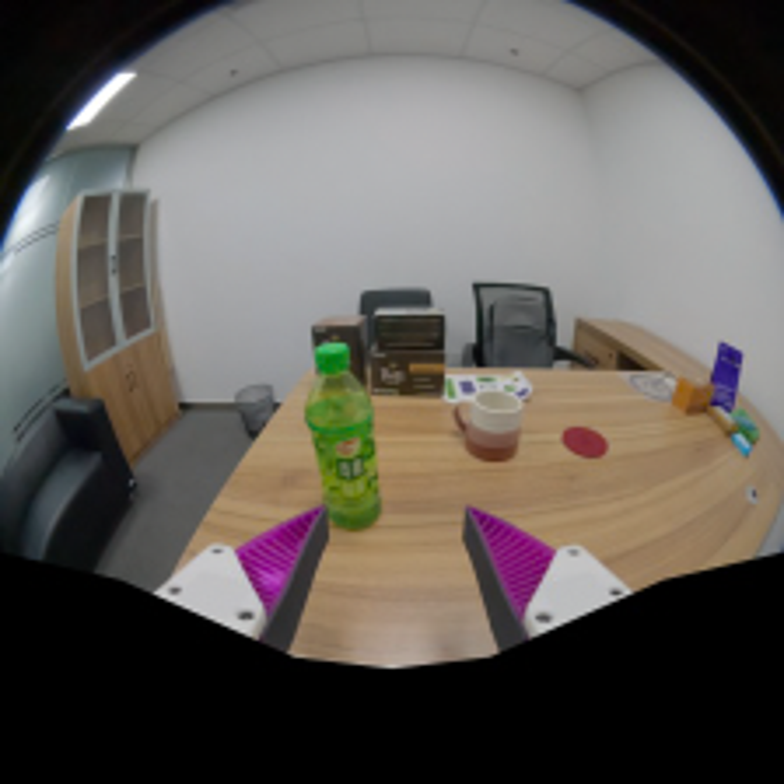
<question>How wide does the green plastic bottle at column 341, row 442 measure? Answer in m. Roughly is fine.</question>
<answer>Probably around 0.05 metres.</answer>
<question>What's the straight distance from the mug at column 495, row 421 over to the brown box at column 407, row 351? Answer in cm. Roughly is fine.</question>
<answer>Close to 24 centimetres.</answer>
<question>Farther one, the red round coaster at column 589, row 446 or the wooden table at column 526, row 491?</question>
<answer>The red round coaster is more distant.</answer>
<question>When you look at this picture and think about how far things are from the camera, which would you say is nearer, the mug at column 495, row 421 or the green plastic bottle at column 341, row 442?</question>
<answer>The green plastic bottle is nearer.</answer>
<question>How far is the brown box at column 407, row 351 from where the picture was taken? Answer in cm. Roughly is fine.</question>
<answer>About 57 centimetres from the camera.</answer>
